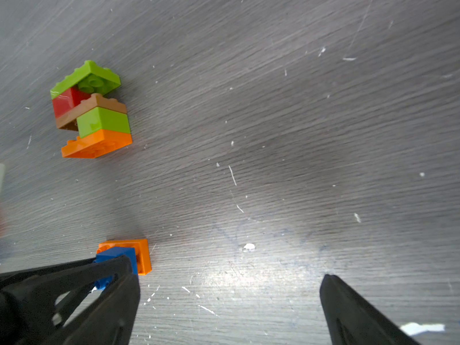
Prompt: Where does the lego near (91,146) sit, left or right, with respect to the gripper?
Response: Left

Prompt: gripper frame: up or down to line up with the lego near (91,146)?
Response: Up

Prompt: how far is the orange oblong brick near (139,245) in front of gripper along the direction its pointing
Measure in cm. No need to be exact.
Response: 8 cm

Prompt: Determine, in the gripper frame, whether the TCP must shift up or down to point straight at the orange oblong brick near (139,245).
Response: Down

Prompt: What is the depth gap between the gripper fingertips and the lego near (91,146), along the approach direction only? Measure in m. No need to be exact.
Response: 0.11 m

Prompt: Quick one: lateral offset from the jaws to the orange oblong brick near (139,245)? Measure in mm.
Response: Left: 98 mm

